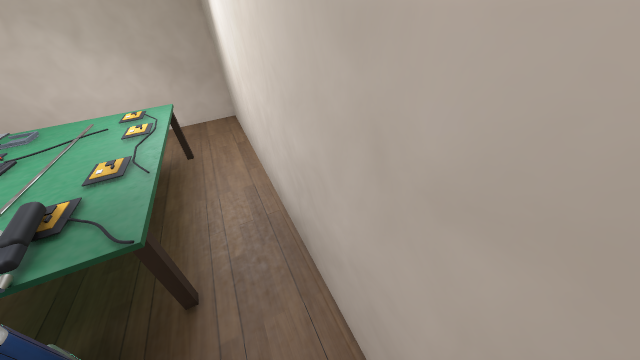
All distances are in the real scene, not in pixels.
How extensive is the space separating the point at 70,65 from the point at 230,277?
4099 mm

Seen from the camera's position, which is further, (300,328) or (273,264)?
(273,264)

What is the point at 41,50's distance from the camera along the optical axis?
304.3 cm

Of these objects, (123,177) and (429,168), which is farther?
(123,177)

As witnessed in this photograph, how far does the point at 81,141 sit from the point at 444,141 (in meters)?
2.923

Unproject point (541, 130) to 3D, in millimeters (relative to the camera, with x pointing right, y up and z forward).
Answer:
(226, 50, 228)

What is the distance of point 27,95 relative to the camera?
319.1cm

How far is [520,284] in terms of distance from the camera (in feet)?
0.981

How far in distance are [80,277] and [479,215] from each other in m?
2.580

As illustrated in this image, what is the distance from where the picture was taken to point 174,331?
135.2 centimetres

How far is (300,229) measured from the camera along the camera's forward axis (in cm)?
175.7

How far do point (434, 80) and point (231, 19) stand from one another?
1.803 meters

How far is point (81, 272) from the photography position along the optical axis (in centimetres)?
174.9

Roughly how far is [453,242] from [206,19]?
4.591 meters

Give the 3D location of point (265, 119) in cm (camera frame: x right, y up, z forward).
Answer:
(-39.5, 43.8, 162.5)

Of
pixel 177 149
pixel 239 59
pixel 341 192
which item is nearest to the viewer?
pixel 341 192

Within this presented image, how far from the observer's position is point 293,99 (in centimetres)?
91.0

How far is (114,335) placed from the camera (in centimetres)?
136.1

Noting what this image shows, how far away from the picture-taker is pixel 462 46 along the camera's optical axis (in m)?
0.271

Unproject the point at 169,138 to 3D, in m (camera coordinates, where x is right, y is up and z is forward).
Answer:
(-2.561, 0.706, 3.815)

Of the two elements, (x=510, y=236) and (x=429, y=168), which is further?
(x=429, y=168)

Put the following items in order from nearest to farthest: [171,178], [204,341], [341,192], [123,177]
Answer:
[341,192] → [204,341] → [123,177] → [171,178]

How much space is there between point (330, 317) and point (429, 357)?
88.3cm
